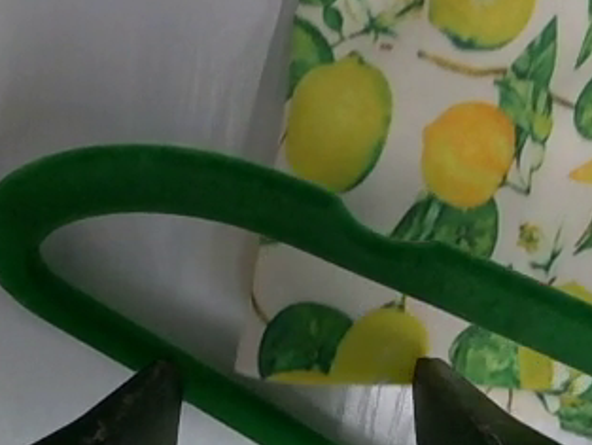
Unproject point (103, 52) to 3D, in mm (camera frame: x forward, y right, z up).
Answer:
(141, -36, 32)

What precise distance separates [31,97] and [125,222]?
1.14 inches

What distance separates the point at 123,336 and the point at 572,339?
8.7 cm

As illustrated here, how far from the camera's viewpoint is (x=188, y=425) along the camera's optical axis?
0.516 feet

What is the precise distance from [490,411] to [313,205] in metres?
0.04

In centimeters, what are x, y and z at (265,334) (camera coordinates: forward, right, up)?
(14.5, -0.6, -2.2)

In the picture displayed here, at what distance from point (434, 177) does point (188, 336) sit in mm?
60

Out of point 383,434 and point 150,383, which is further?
point 383,434

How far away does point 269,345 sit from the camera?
145 mm

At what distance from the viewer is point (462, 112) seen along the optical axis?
0.14 m

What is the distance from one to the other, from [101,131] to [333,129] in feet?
0.15

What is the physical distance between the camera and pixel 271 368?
0.15 m

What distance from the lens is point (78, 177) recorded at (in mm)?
130

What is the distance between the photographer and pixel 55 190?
0.432ft

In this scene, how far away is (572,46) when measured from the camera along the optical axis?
0.14m

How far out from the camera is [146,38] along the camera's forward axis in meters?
0.14

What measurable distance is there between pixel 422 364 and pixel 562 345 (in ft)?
0.09

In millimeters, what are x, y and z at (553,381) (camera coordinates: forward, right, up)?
(164, 59, -36)

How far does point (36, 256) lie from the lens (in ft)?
0.47
